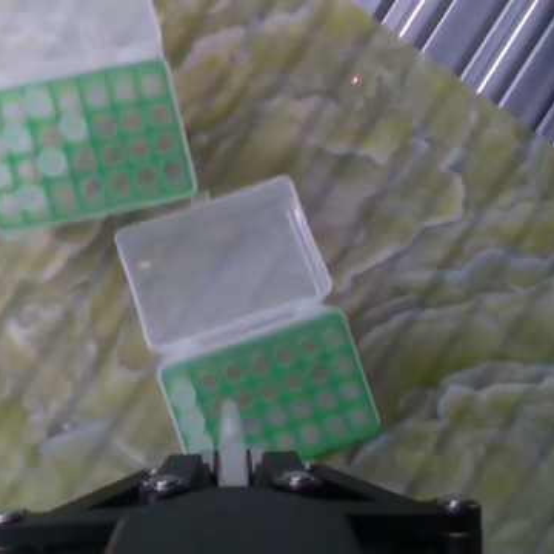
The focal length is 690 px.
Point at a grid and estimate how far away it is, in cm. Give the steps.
Position in the image: (80, 145)
Opposite edges: (66, 79), (94, 217)
Apparent size = √((94 - 66)² + (217 - 79)²) = 141 px
True size ≈ 8.2 cm
Depth = focal length × true size / apparent size = 690 × 8.2 / 141 = 40.1 cm
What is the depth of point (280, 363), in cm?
43.7
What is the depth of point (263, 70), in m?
0.56
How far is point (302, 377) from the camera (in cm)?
43.8
